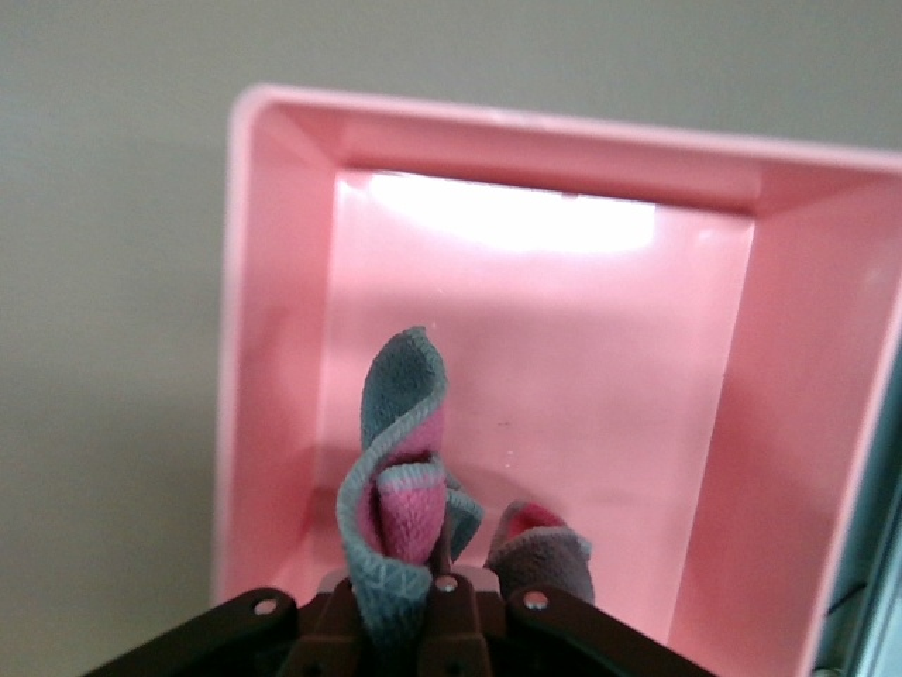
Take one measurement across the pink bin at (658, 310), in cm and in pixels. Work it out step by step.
True span ≈ 25.0 cm
Edges: (222, 348), (875, 422)
Span in pixels = sqrt((875 - 222)^2 + (422 - 348)^2) = 657 px
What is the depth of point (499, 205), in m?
0.285
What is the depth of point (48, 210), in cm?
30.2
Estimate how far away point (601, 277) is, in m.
0.289
